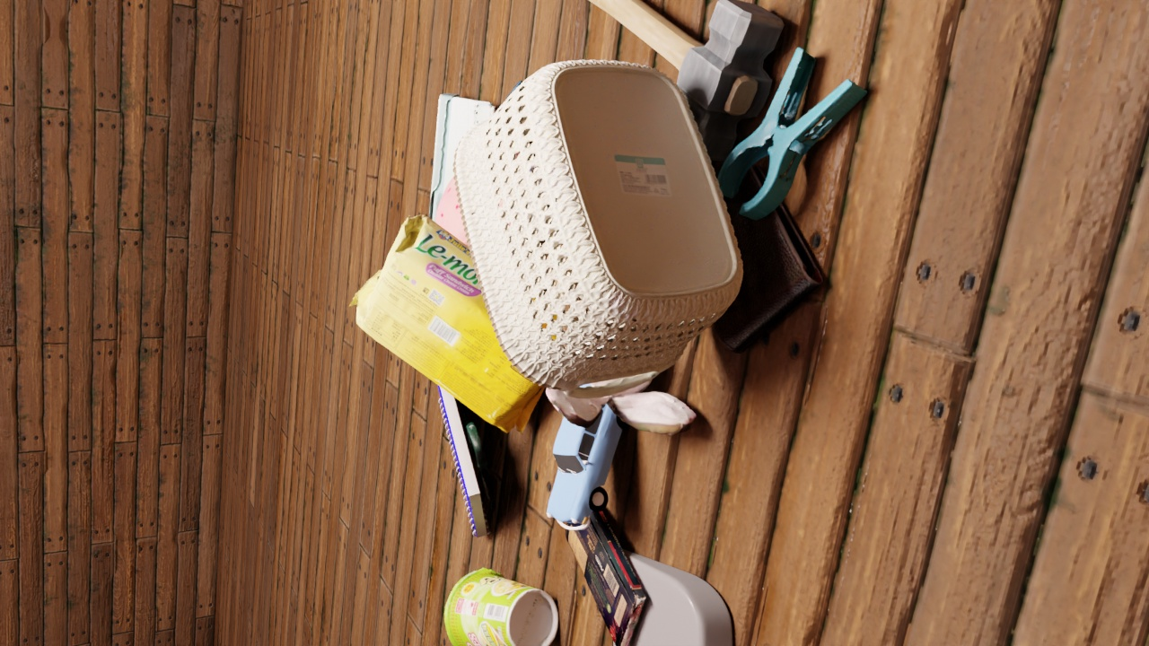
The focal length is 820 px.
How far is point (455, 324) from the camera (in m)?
0.866
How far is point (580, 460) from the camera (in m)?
0.766
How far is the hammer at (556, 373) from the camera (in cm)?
83.3
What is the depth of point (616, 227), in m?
0.564
